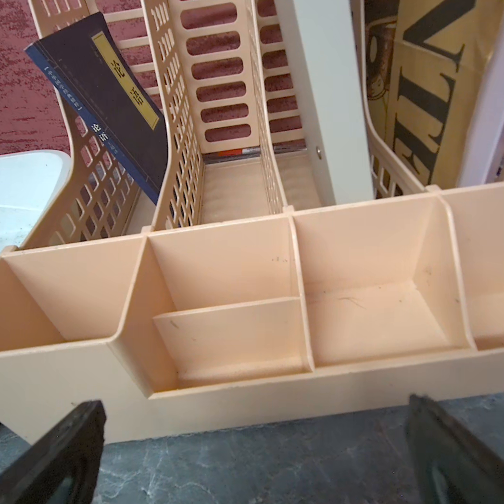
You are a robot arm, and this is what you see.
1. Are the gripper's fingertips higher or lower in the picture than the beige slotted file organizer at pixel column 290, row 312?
lower
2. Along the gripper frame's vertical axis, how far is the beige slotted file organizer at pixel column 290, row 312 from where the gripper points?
0.9 in down
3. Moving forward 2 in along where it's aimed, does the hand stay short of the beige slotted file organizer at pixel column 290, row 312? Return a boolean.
true
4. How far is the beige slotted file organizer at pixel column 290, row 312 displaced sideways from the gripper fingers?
0.8 in to the right
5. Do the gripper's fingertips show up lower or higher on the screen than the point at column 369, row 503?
higher
